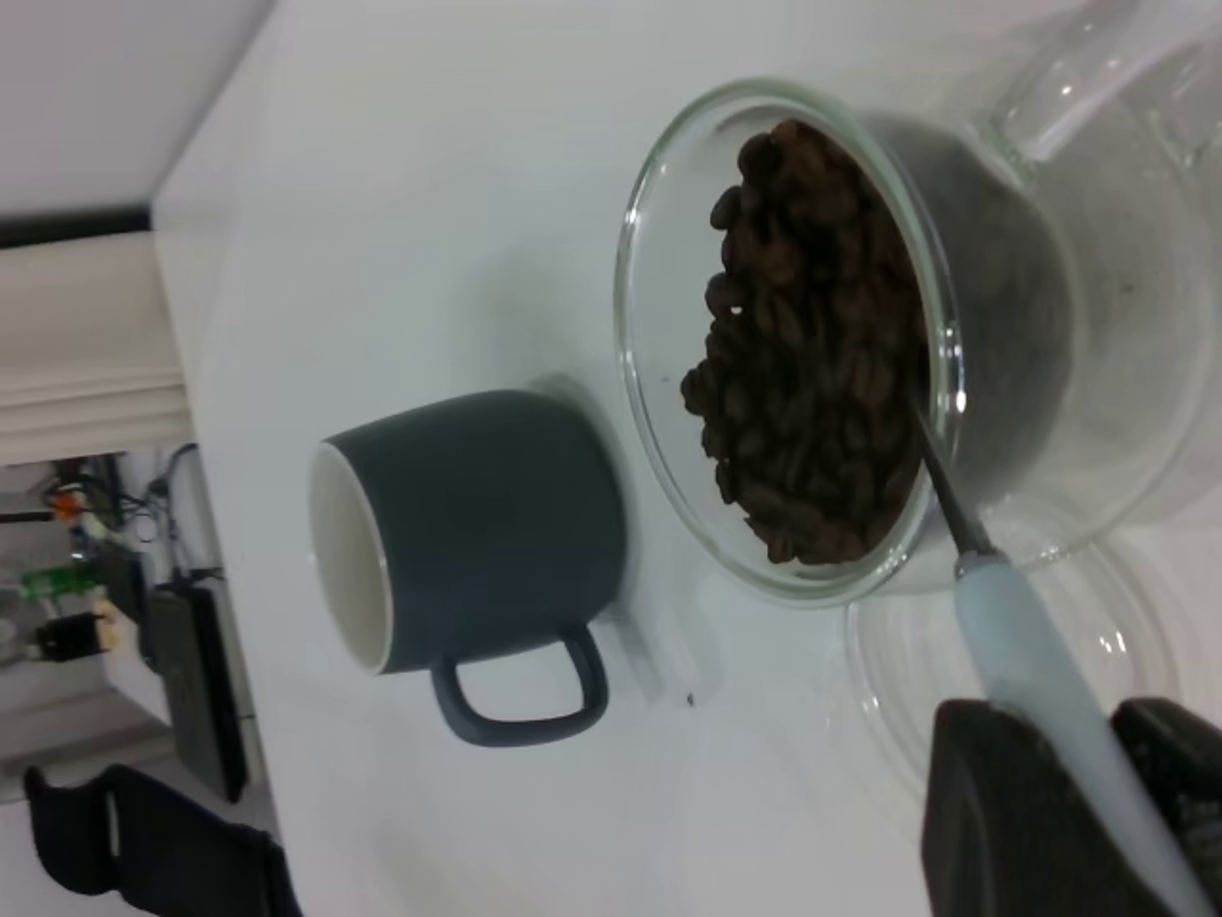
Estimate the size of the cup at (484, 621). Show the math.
Actual size: about 11.4 cm
Edges: (448, 402), (505, 745)
Size in pixels = sqrt((505 - 448)^2 + (745 - 402)^2) = 348 px
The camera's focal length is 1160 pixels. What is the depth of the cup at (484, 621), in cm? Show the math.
Distance = focal length * actual size / size in pixels = 1160 * 11.4 / 348 = 38.0 cm
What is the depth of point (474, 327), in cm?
47.2
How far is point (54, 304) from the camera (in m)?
0.936
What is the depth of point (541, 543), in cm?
37.6
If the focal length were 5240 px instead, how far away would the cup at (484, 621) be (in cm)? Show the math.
Distance = focal length * actual size / size in pixels = 5240 * 11.4 / 348 = 171.7 cm
